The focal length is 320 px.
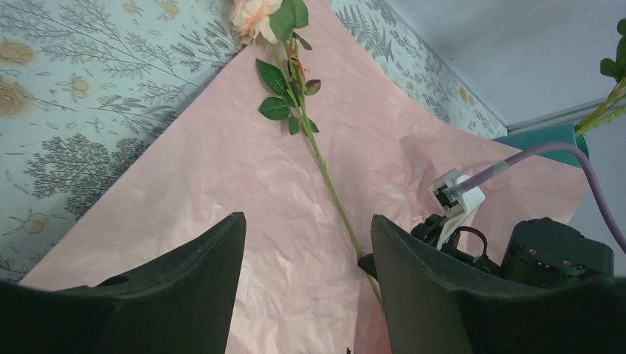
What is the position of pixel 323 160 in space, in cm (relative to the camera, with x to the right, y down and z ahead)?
(1.2, -2.6, 42.1)

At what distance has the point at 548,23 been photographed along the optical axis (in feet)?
2.07

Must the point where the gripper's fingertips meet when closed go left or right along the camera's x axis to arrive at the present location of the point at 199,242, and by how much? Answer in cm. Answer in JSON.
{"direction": "left", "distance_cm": 3.6}

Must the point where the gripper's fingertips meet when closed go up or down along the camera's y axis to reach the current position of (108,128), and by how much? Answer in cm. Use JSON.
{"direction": "up", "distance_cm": 6.3}

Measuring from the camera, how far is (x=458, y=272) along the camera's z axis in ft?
0.27

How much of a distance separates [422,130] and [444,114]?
175 millimetres

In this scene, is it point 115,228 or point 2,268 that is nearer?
point 2,268

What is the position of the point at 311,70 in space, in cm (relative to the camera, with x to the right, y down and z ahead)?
(-0.5, -15.4, 44.4)

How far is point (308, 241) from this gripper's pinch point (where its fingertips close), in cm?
23.5

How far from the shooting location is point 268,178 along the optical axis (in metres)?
0.36

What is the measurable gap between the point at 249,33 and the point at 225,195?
197 mm

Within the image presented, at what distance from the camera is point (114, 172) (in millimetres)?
268

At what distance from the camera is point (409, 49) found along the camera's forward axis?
2.097 ft

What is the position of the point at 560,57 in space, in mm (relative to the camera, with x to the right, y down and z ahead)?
(550, -276, 701)

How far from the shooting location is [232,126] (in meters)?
0.34

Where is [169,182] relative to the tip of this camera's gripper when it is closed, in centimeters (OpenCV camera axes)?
(-13.1, -1.7, 14.0)

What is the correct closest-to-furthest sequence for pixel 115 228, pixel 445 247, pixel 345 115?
pixel 115 228, pixel 445 247, pixel 345 115

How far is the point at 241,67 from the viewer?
37.0 centimetres

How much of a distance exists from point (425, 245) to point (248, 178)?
266 millimetres

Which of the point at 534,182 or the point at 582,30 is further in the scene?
the point at 582,30

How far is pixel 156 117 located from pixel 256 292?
0.20 m

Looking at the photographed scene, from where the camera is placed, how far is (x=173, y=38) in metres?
0.33

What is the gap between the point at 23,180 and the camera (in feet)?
0.75

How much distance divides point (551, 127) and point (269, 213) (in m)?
0.45

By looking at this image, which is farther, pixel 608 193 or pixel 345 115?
pixel 608 193

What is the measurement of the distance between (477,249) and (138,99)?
48.1 centimetres

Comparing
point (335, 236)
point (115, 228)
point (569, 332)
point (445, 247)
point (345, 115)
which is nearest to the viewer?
point (569, 332)
